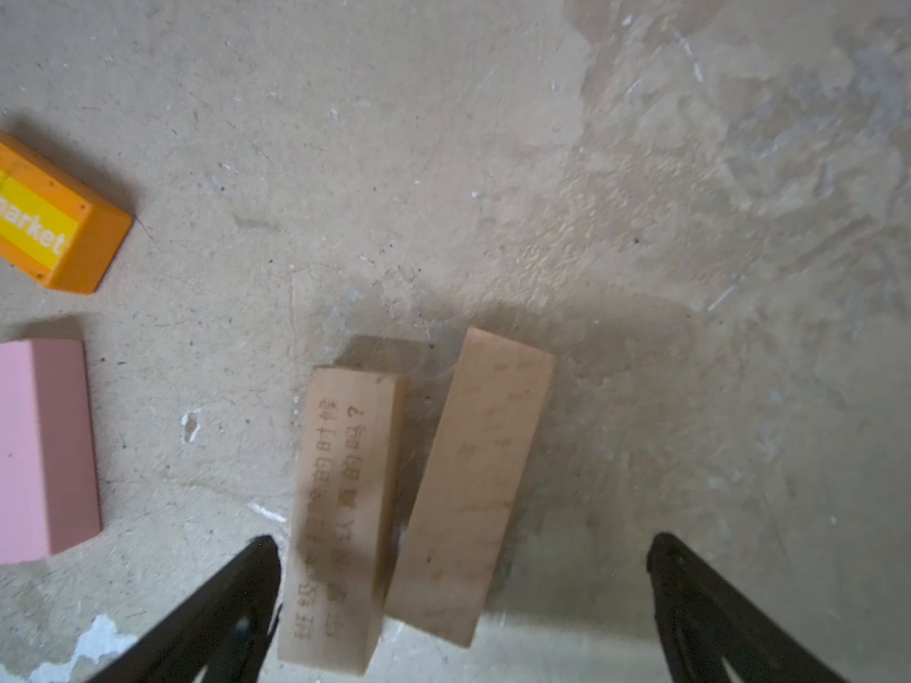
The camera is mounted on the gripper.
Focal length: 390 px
Assuming the lens faces south, is the orange block at 32,207 west or east of the plain tan plank at 453,539?
A. west
B. east
Answer: B
To bring the pink block at 20,414 horizontally closer to the plain tan plank at 453,539, is moving it leftward in the image the wrong way?
A. no
B. yes
Answer: B
If the gripper swept sideways toward the orange block at 32,207, which of its sides, right or left, would the gripper reach first, as seen from the camera?
A. left
B. right
Answer: B
To drag a selection box from the center of the pink block at 20,414 to the center of the orange block at 32,207 in top-origin pixel coordinates, would the y displacement be positive or negative?
A. positive
B. negative
Answer: B
